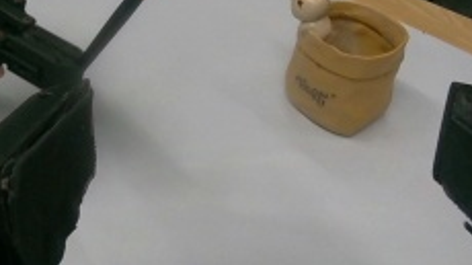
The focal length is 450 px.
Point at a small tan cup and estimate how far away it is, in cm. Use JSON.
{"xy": [343, 66], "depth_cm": 30.4}
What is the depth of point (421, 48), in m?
0.433
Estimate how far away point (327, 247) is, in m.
0.276
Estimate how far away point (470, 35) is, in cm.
48.3
